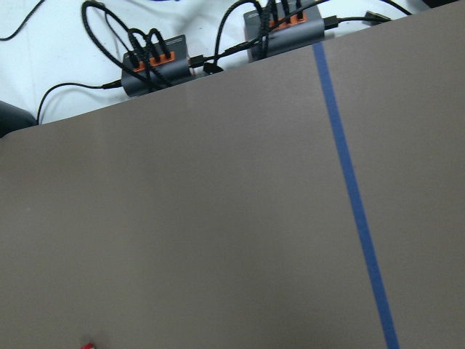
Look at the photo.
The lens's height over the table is 33.2 cm.
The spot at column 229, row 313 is 0.0 cm above the table.
